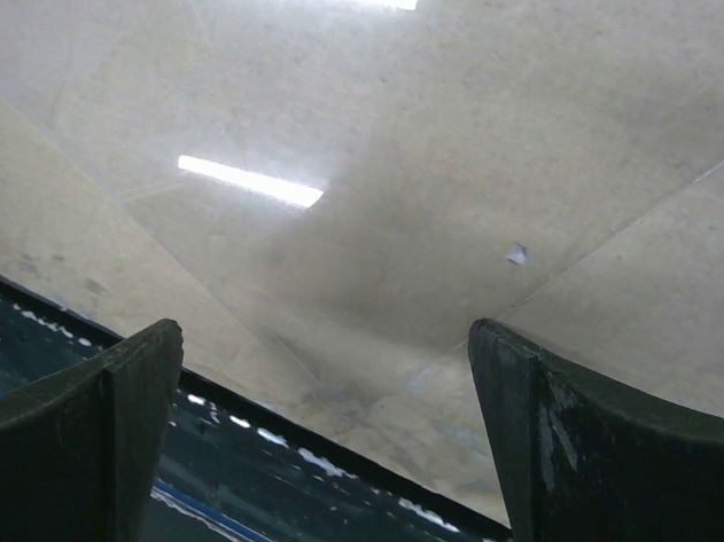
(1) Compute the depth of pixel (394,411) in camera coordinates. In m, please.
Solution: 0.176
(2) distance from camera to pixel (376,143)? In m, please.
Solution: 0.142
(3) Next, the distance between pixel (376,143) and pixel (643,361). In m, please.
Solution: 0.096
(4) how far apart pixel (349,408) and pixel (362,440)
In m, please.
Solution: 0.014
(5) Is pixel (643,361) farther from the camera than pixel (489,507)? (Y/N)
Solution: N
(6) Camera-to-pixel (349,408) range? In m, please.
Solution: 0.181
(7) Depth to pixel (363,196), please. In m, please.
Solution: 0.149
